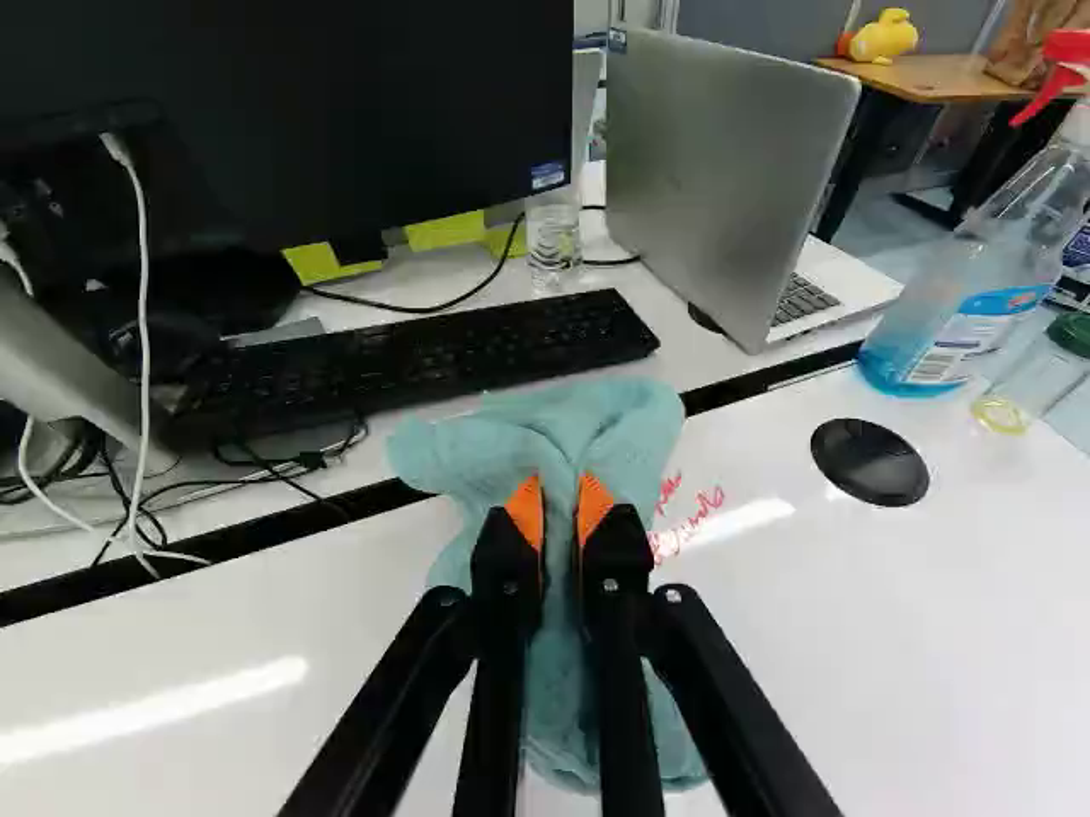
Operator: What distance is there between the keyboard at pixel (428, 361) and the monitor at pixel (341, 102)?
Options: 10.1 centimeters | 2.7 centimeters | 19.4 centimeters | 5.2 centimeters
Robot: 19.4 centimeters
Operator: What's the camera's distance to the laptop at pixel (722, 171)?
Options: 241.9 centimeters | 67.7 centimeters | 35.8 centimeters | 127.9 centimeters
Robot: 35.8 centimeters
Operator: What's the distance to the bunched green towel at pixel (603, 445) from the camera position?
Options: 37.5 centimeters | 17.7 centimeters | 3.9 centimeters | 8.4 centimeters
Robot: 17.7 centimeters
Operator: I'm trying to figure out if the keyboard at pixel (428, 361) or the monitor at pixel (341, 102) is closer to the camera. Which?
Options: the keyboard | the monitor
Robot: the monitor
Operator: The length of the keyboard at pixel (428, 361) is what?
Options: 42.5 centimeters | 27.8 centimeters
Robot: 42.5 centimeters
